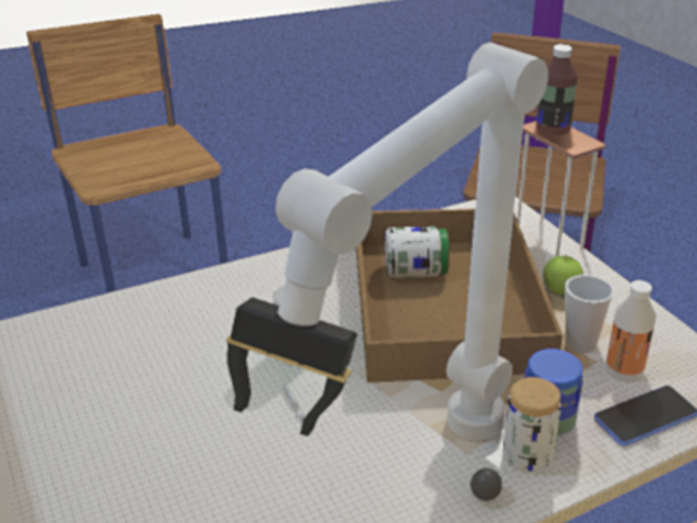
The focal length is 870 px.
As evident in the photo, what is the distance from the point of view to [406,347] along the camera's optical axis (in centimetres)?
129.6

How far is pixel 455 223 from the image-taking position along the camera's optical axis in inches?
64.52

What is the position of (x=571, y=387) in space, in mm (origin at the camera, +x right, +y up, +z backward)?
(308, -174, -1172)

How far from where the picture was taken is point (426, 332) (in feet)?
4.680

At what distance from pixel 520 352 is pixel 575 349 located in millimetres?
122

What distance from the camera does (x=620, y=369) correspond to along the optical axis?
130.3 centimetres

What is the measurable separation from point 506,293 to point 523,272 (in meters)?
0.050

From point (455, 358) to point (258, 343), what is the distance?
393mm

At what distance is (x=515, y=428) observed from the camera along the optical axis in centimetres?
113.0

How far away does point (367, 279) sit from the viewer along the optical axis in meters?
1.562

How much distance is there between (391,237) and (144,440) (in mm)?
535

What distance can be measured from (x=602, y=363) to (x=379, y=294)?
40.3 cm

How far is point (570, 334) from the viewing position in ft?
4.479

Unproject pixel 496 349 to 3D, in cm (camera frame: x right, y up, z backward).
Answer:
(19.9, -11.9, -115.5)

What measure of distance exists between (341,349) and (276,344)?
0.067m

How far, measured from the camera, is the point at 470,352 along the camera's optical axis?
1159 millimetres

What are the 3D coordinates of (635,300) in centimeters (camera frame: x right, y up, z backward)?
(42.6, -5.9, -125.1)

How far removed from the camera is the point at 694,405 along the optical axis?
126.3cm
